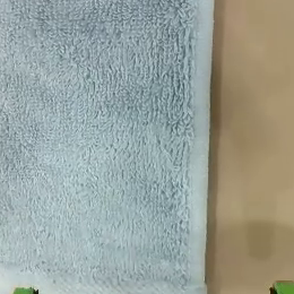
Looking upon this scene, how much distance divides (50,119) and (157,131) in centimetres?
4.1

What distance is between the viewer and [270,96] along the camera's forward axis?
13.4 cm

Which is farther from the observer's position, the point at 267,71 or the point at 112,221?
the point at 112,221

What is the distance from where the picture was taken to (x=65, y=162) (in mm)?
154

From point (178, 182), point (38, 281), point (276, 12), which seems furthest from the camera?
point (38, 281)

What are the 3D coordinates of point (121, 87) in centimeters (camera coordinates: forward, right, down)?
(14.1, -0.9, -2.1)

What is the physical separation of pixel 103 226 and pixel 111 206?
10 mm

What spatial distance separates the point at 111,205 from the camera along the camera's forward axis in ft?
0.513

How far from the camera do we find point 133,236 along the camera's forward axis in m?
0.159

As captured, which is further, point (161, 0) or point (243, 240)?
point (243, 240)

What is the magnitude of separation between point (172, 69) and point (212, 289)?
3.52 inches

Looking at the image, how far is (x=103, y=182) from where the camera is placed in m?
0.154

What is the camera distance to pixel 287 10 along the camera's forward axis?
124mm

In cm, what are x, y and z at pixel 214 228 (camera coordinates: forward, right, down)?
(15.2, 2.6, 3.1)

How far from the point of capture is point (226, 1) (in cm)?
12.7

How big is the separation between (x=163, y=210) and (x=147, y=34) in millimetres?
65

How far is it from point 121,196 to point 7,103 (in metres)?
0.057

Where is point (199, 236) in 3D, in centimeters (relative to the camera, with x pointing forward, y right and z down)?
(15.4, 2.0, 3.4)

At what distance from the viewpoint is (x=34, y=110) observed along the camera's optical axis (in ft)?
0.492

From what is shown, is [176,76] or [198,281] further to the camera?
[198,281]

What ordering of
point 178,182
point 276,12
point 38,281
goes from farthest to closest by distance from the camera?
point 38,281, point 178,182, point 276,12

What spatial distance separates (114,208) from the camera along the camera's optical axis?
0.513 feet
